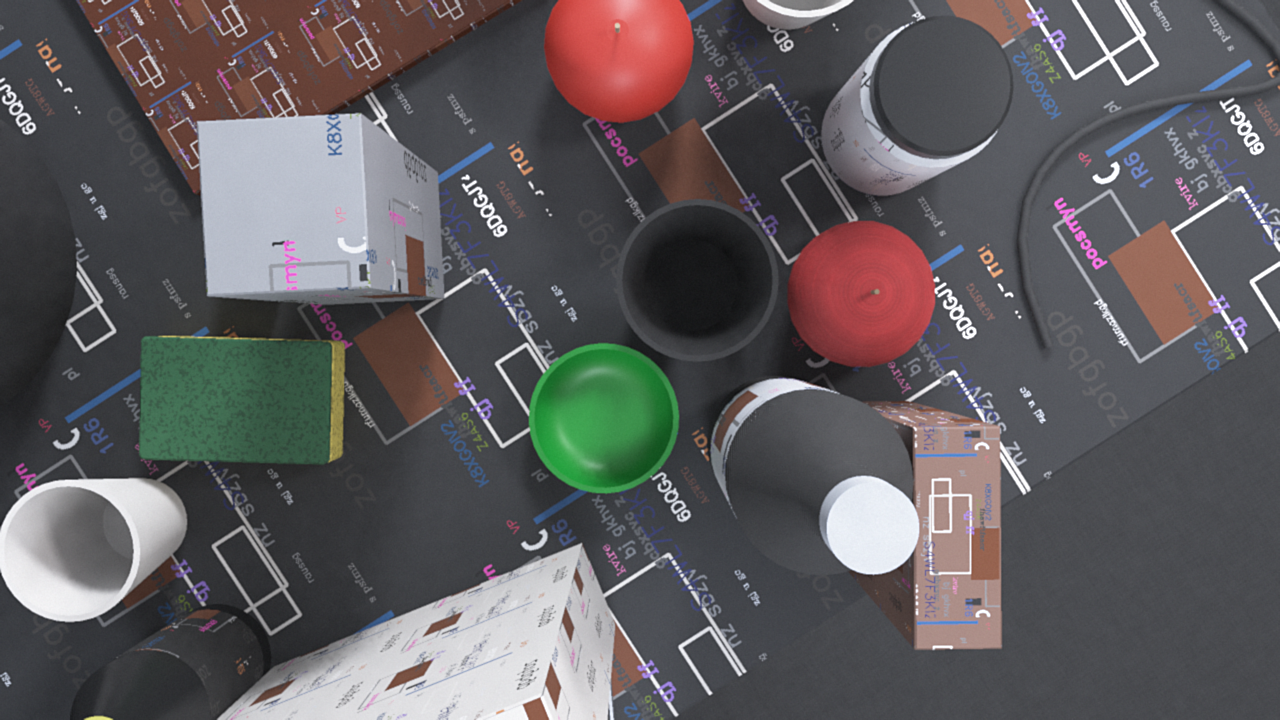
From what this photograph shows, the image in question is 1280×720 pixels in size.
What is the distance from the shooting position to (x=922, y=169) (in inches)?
23.11

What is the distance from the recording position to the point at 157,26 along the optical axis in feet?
2.278

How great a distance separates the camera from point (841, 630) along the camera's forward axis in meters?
1.497

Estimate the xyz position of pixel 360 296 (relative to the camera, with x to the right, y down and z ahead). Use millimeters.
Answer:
(-134, -30, 606)

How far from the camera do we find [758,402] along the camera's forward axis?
57.4 centimetres

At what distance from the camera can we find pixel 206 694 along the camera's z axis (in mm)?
611

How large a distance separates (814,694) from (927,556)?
3.355ft

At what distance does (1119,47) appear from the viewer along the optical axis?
70.5 centimetres

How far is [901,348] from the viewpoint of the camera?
65.6 centimetres

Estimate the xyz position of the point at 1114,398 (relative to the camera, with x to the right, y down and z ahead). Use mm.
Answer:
(267, 22, 711)

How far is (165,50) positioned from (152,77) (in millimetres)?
16

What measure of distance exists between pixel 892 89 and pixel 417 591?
37.8cm

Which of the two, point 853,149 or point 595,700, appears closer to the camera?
point 595,700

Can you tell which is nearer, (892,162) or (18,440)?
(892,162)

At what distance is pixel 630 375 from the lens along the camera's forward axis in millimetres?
704

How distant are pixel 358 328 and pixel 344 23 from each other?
6.61 inches

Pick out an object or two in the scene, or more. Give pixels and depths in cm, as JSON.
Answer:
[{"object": "bottle", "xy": [814, 477], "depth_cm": 46.3}, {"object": "box", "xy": [951, 533], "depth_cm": 53.0}]
